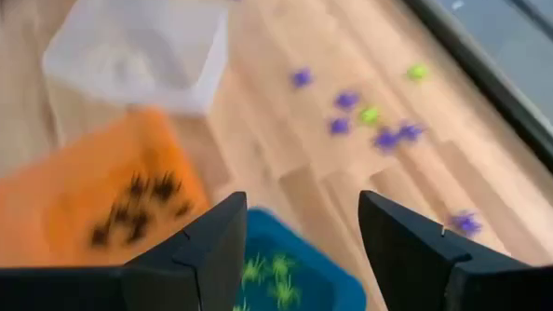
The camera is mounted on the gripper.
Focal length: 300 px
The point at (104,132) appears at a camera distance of 12.4 in.
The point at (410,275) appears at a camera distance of 2.8 in.
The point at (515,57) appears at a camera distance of 55.5 in.
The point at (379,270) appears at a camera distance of 3.5 in.
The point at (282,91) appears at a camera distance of 15.0 in.
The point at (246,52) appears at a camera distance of 16.0 in.
